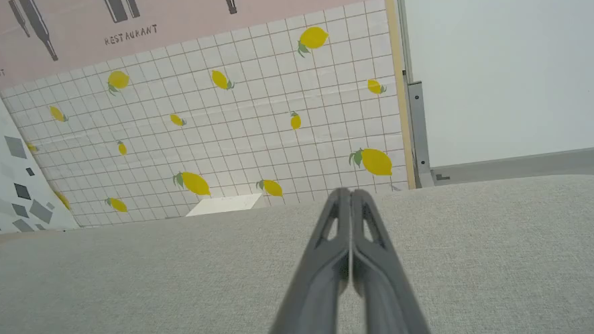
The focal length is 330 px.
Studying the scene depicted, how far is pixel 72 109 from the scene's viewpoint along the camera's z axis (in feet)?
3.626

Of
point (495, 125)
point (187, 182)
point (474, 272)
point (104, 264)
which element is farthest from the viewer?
point (187, 182)

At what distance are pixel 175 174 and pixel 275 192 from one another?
333 millimetres

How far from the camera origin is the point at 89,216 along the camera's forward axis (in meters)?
1.309

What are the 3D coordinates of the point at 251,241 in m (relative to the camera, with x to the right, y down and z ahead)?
(-0.053, 0.090, 0.406)

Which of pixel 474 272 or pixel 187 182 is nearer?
pixel 474 272

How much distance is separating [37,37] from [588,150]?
5.509 feet

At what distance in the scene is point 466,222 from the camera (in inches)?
13.15

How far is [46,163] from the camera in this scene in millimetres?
1242

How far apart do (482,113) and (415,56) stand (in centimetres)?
27.3

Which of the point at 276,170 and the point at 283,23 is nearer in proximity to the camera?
the point at 283,23

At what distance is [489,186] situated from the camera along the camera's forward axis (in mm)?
396

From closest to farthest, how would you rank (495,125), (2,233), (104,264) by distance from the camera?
(104,264)
(495,125)
(2,233)

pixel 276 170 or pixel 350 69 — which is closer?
pixel 350 69

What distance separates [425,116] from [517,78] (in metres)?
0.278

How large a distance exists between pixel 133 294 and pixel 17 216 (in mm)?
1415

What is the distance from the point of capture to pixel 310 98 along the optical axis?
885 mm

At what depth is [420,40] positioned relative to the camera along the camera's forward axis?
35.87 inches

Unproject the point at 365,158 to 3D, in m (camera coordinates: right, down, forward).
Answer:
(0.194, -0.024, 0.916)

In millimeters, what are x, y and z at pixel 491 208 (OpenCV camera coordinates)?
(219, 47, 347)

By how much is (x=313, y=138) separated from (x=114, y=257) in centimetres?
58.5

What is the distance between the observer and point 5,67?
43.37 inches

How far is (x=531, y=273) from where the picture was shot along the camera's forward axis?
0.248 metres
